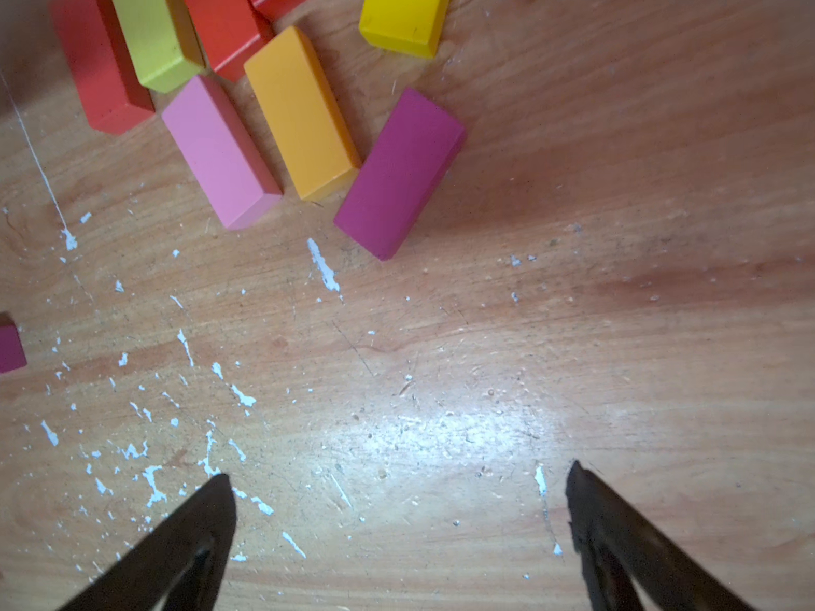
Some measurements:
Input: How far in front of the end effector tip, along its axis, is the red rectangular block at column 116, row 100, in inches? No need to be exact.
Output: Approximately 5 inches.
Input: How do I reposition the tool tip sideways and up or down so it's aimed at the pink block at column 202, row 122, in inches? No need to be exact.
Output: 4 inches to the left / 3 inches up.
Input: How far must the arm move sideways so the gripper is aligned with the red rectangular block at column 116, row 100, in inches? No need to be exact.
Output: 6 inches to the left.
Input: Along the gripper's pointing direction, how far is the fingertip plane from the pink block at column 202, row 122, in inches? No need to be exact.
Output: Approximately 5 inches.
Input: Please tell me how far I should go up or down in the end effector's frame to center on the red rectangular block at column 116, row 100. Use inches. No need to be exact.
Output: 4 inches up.
